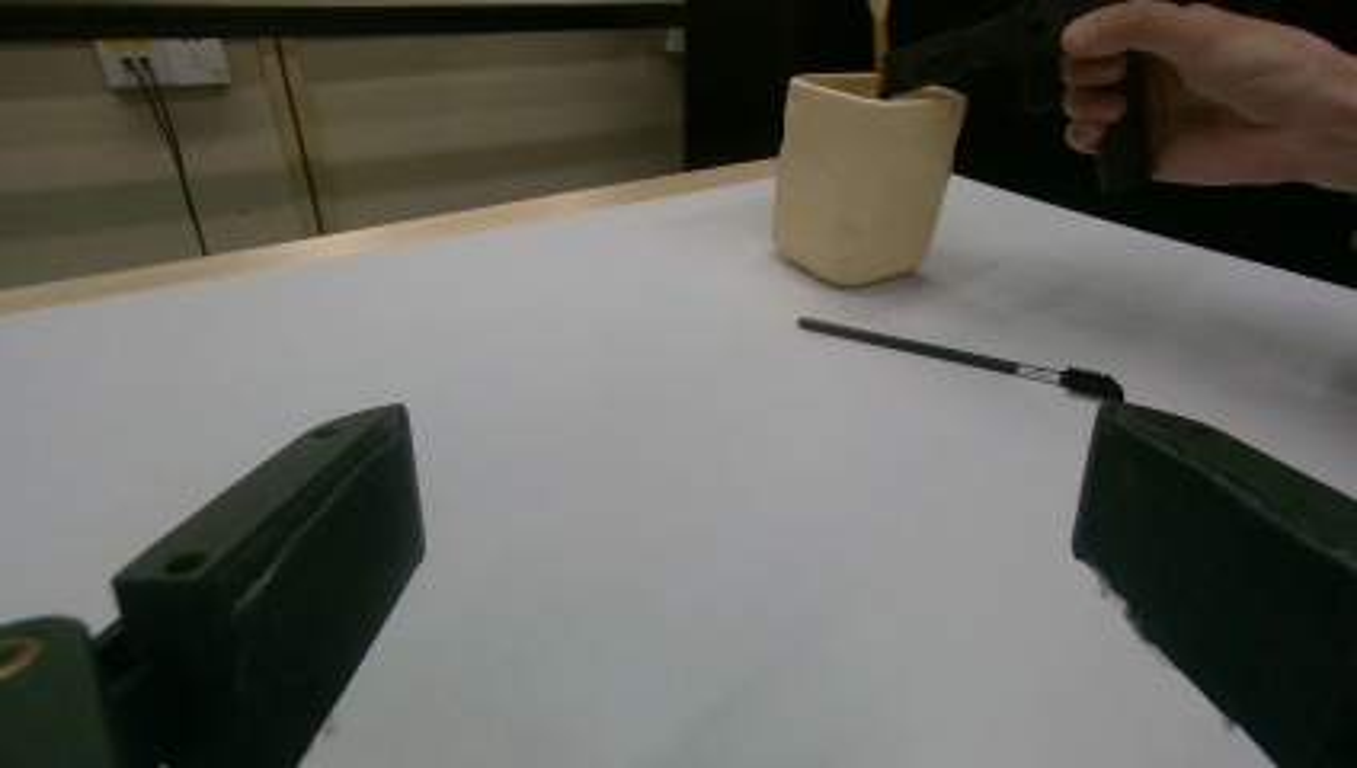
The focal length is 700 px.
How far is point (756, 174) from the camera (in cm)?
68.6
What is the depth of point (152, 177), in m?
1.189
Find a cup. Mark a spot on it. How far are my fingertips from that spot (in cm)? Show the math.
Where the fingertips would meet: at (738, 430), depth ≈ 11.4 cm
Cup: at (868, 145), depth ≈ 37.3 cm
Forward = object depth - fingertip depth = 37.3 - 11.4 = 25.9 cm
Right of the fingertips ≈ 9.2 cm
Down from the fingertips ≈ -13.6 cm
Total distance = sqrt(forward^2 + right^2 + down^2) = sqrt(25.9^2 + 9.2^2 + (-13.6)^2) = 30.7 cm
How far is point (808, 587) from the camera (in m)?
0.226
